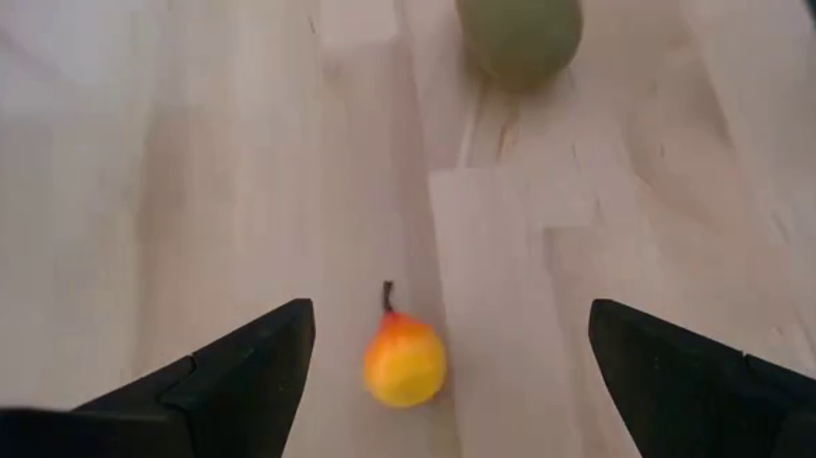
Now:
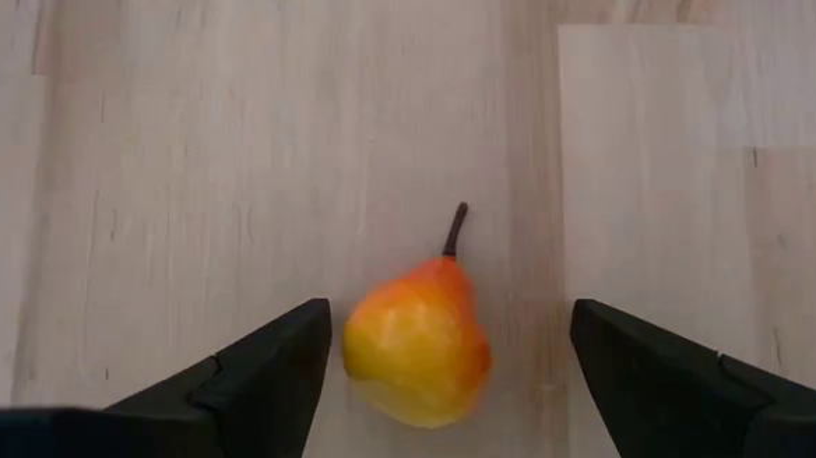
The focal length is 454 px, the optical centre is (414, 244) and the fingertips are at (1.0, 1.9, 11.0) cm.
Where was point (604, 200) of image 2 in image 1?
[466, 273]
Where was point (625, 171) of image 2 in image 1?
[476, 254]
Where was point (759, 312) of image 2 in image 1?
[565, 339]
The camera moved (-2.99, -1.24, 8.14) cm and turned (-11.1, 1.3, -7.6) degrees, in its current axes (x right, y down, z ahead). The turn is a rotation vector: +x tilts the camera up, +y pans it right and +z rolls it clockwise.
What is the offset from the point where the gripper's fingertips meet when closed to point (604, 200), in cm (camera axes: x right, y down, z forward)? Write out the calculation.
In image 1: (466, 273)
Lens distortion: small
Corrected for the turn = (466, 273) rotated by (11.1, -1.3, 7.6) degrees = (457, 191)
Shift in x = 457 - 604 = -147 px
Pixels from centre = 457 - 414 = 43 px
Depth = (focal length * move right - pixels from centre * move ahead) / shift = (454 * (-2.99) - 43 * 8.14) / (-147) = (-1357.46 - 350.02) / (-147) = -1707.48 / (-147) = 11.6 cm
Right of the camera = (x - centre x) * depth / focal length = (604 - 414) * 11.6 / 454 = 4.9 cm
Down from the camera = (y - centre y) * depth / focal length = (200 - 244) * 11.6 / 454 = -1.1 cm
Offset = (right, down, depth) - fingertips = (4.9, -1.1, 11.6) - (1.0, 1.9, 11.0) = (3.9, -3.0, 0.6) cm
Between the fingers? no
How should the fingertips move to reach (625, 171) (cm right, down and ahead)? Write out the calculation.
In image 1: (476, 254)
Lens distortion: small
Corrected for the turn = (476, 254) rotated by (11.1, -1.3, 7.6) degrees = (470, 173)
Shift in x = 470 - 625 = -155 px
Pixels from centre = 470 - 414 = 56 px
Depth = (focal length * move right - pixels from centre * move ahead) / shift = (454 * (-2.99) - 56 * 8.14) / (-155) = (-1357.46 - 455.84) / (-155) = -1813.3 / (-155) = 11.7 cm
Right of the camera = (x - centre x) * depth / focal length = (625 - 414) * 11.7 / 454 = 5.4 cm
Down from the camera = (y - centre y) * depth / focal length = (171 - 244) * 11.7 / 454 = -1.9 cm
Offset = (right, down, depth) - fingertips = (5.4, -1.9, 11.7) - (1.0, 1.9, 11.0) = (4.4, -3.8, 0.7) cm
Between the fingers? no
